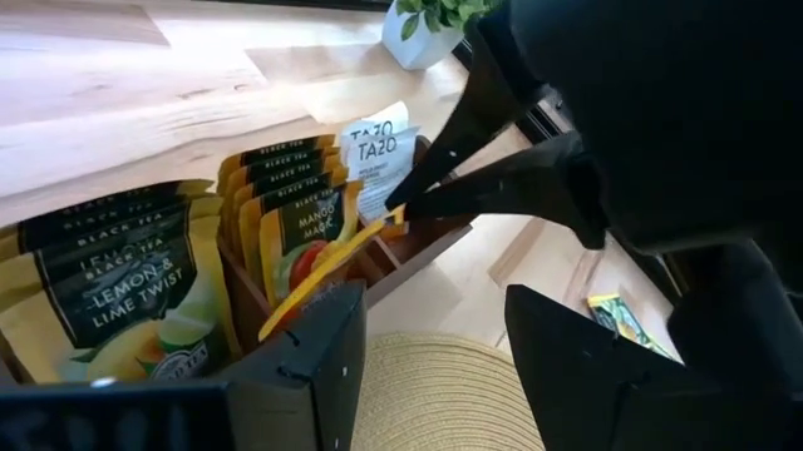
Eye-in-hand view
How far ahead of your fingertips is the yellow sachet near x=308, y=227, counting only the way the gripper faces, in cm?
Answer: about 8.2 cm
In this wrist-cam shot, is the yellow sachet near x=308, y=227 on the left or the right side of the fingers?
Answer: left
